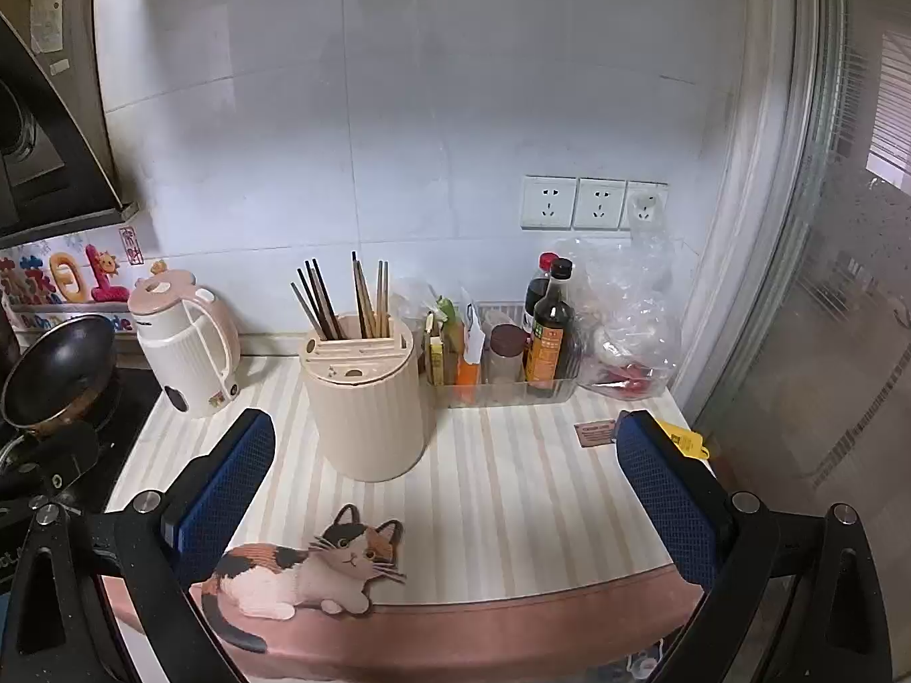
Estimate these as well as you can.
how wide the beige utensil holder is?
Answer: 13.1 centimeters
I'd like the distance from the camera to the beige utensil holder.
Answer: Roughly 42.8 centimeters.
